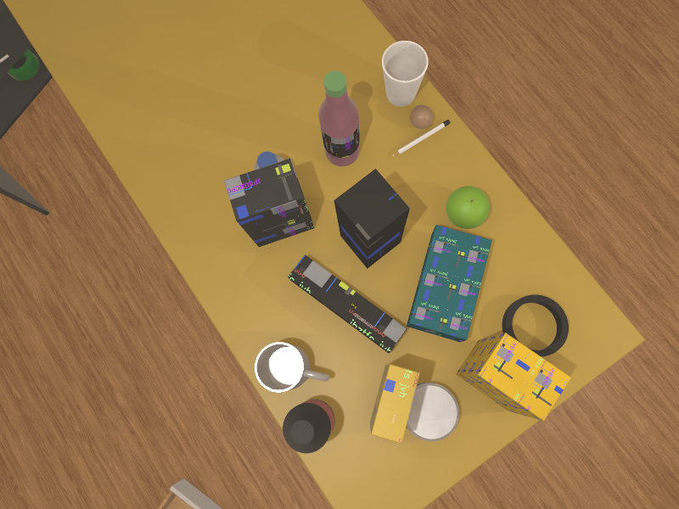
depth order the ball at 421,116 vs the spot at 467,373 - farther: the ball at 421,116
depth order the pencil at 422,137 vs the box at 394,403 - farther: the pencil
far object the spot at 115,392 vs the spot at 511,276: the spot at 115,392
viewer distance to the spot at 577,384: 847 mm
the spot at 546,405 depth (from camera): 677 mm
distance from the box at 394,403 to the pencil at 422,137: 467 mm
the spot at 541,165 depth estimate: 1833 mm
